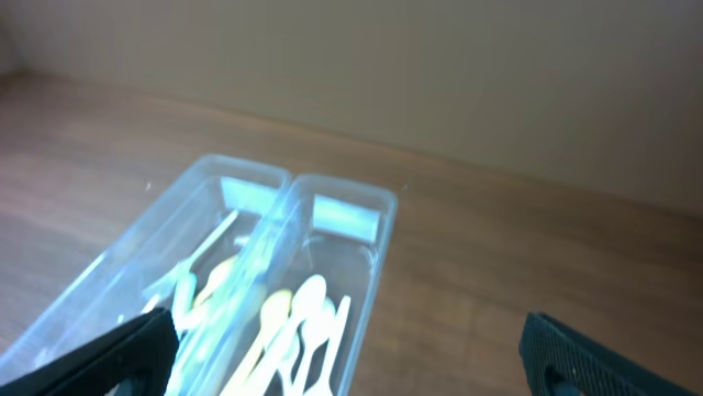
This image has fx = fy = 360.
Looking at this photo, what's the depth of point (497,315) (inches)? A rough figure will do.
17 inches.
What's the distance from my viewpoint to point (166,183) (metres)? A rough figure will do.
0.57 metres.
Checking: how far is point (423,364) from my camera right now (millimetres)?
381 millimetres.
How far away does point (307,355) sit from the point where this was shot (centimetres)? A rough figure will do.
37 centimetres.
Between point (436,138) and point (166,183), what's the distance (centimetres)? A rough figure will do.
47 centimetres.
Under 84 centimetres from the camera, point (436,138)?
Yes.
